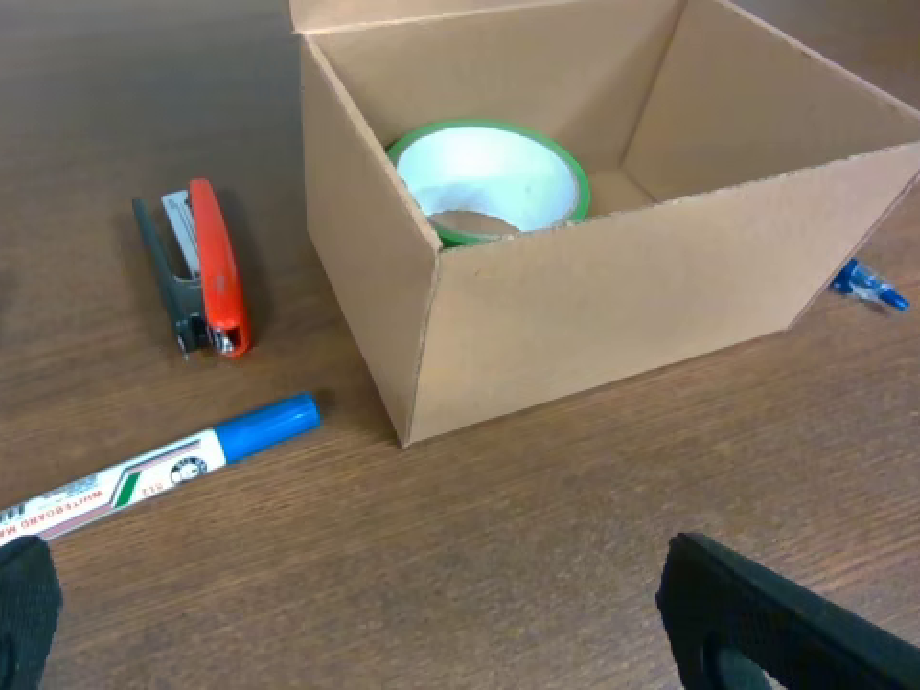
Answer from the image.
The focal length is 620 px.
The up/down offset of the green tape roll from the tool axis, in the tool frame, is two centimetres up.
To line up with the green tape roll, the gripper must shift right.
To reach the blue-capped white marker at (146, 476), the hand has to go left.
